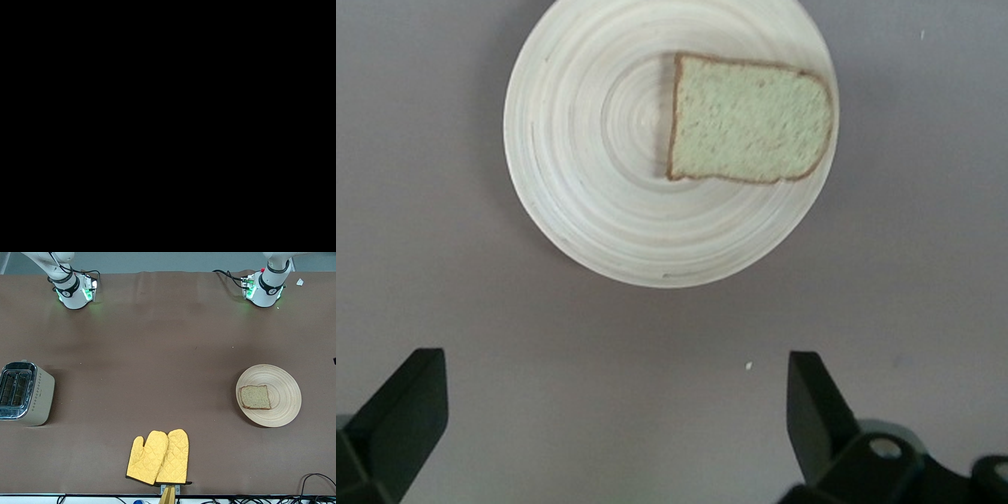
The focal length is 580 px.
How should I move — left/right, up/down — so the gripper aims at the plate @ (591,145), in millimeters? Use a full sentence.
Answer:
Aiming the tool tip at the plate @ (591,145) without moving forward requires 46mm to the left and 49mm up.
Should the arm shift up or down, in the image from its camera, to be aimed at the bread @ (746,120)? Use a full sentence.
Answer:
Pointing the TCP at the bread @ (746,120) means moving it in the image up.
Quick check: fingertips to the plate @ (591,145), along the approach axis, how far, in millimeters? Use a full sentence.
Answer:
The forward distance from the fingertips along the tool axis to the plate @ (591,145) is 363mm.
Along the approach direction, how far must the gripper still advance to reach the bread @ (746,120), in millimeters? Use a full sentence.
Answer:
The fingertips would come level with the bread @ (746,120) after a forward move of 360mm.
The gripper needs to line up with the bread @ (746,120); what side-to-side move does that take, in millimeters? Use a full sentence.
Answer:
The horizontal offset in the image from the tool tip to the bread @ (746,120) is 93mm to the right.
